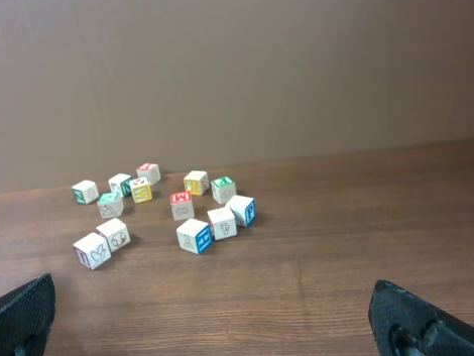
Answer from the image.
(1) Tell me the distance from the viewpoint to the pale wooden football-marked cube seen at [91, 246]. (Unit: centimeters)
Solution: Roughly 40.6 cm.
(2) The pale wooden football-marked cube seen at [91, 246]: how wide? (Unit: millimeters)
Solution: 39 mm or so.
